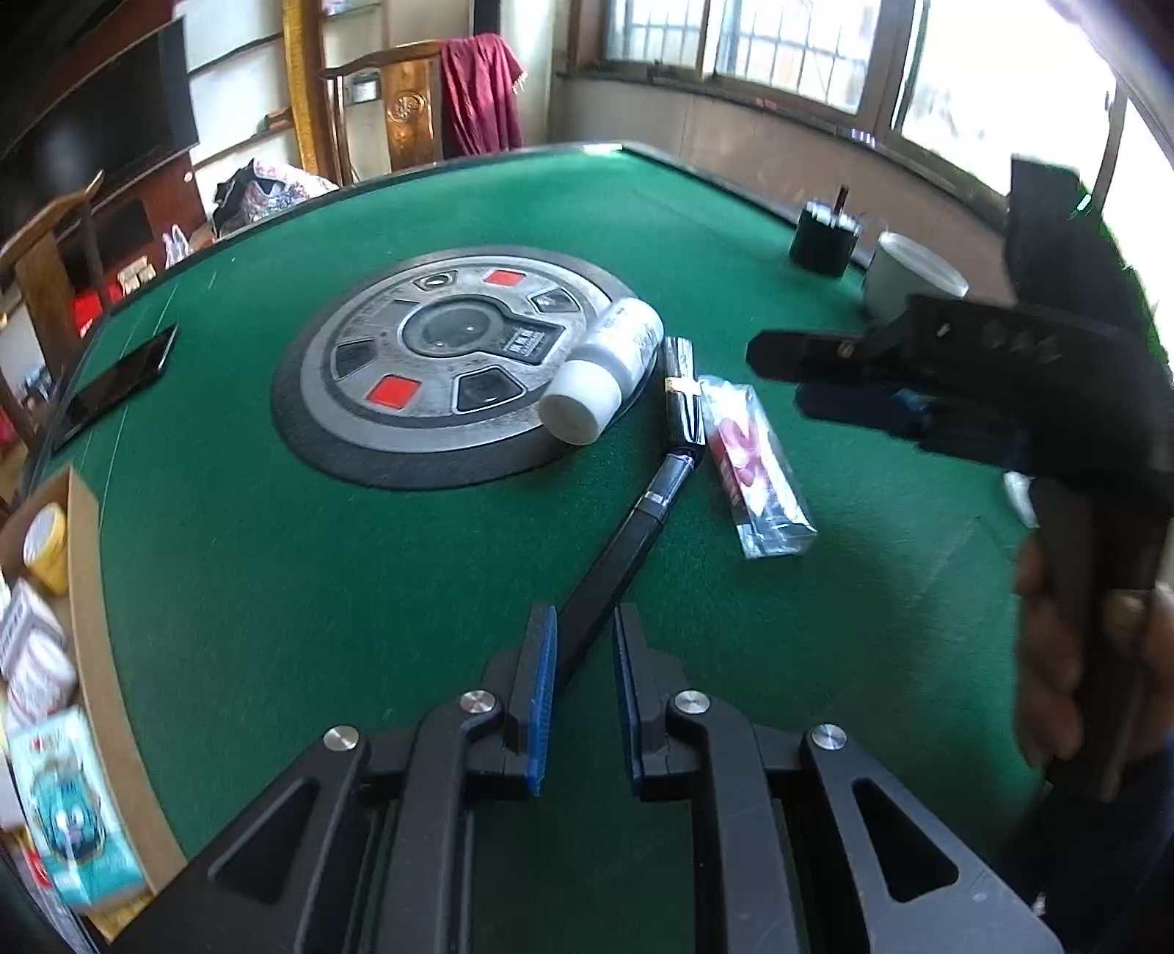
A straight line from the long black pen near column 624, row 536 to the white bottle near column 610, row 368 would be 7.2 centimetres long.
Relative to the camera, the white bottle sits at a depth of 18.3 centimetres.
The estimated width of the white bottle is 3.4 centimetres.
